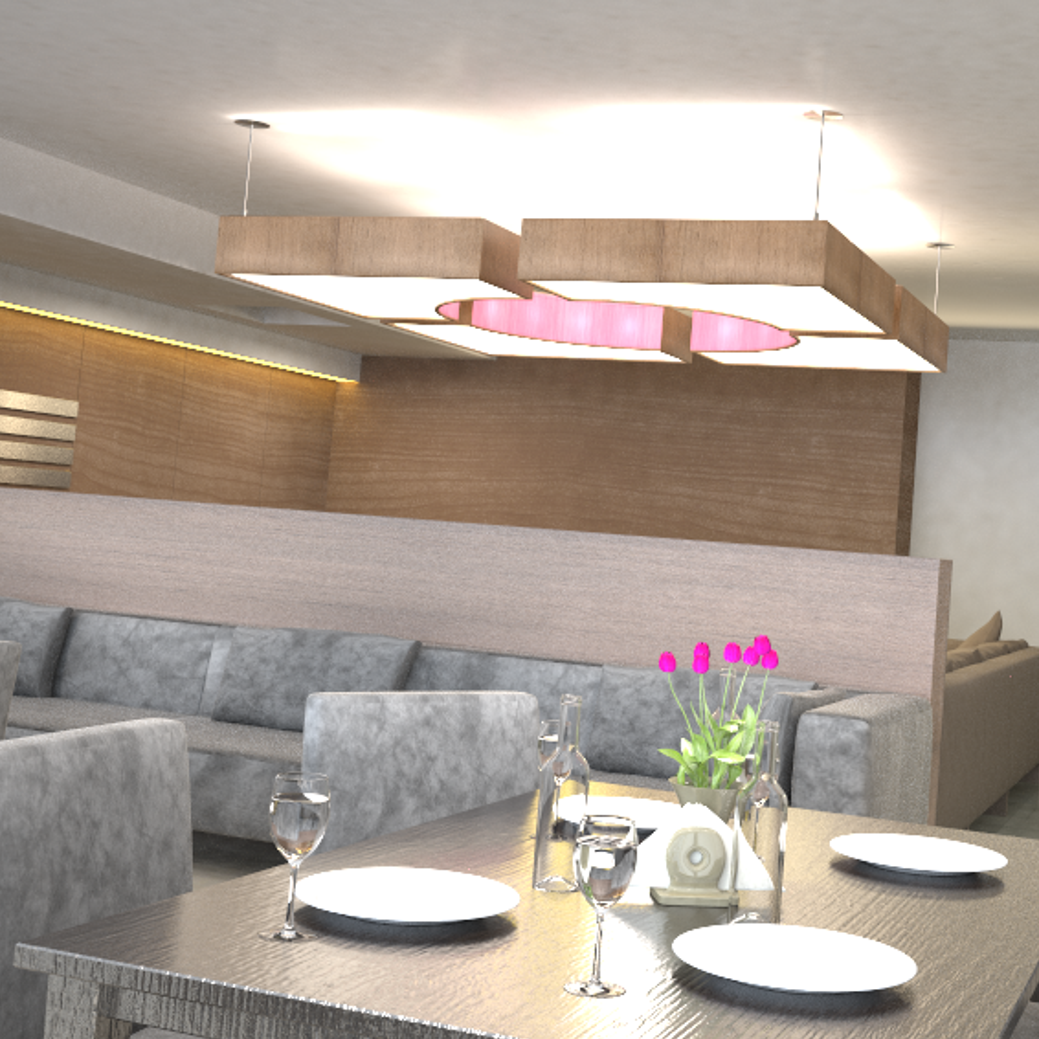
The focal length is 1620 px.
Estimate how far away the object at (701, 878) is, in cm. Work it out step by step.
Endpoints: (630, 885), (779, 889)
Physical size ≈ 15.6 cm
Size in the image = √((779 - 630)² + (889 - 885)²) = 149 px
Depth = focal length · physical size / size in the image = 1620 · 15.6 / 149 = 169.6 cm
